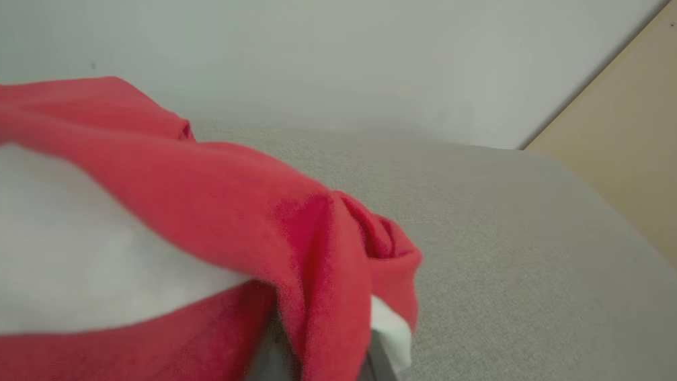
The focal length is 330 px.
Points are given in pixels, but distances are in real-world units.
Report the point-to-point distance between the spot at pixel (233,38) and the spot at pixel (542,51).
63 centimetres
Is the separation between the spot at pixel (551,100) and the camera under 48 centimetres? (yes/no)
no
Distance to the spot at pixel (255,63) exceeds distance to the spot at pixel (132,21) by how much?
11 centimetres
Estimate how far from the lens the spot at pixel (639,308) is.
29 centimetres
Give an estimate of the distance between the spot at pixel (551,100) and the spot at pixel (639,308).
71 centimetres
